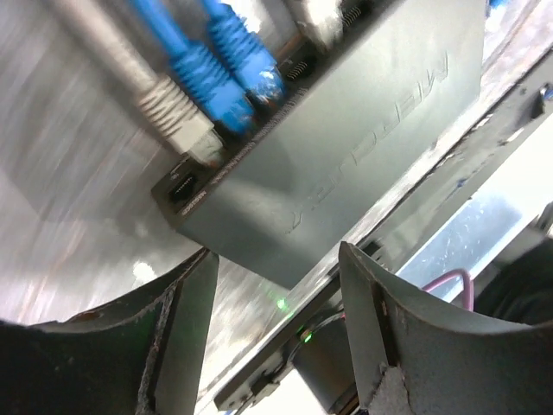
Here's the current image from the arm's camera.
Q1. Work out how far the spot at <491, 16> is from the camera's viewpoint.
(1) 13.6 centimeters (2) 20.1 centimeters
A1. 2

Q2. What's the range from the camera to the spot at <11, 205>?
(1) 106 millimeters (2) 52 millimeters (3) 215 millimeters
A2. 1

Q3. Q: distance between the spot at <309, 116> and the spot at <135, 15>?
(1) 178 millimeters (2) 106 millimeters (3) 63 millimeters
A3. 3

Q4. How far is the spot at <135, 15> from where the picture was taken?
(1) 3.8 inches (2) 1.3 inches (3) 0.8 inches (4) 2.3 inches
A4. 1

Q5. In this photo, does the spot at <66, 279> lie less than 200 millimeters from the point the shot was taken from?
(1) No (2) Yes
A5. 2

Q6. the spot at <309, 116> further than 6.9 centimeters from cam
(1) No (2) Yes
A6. 2

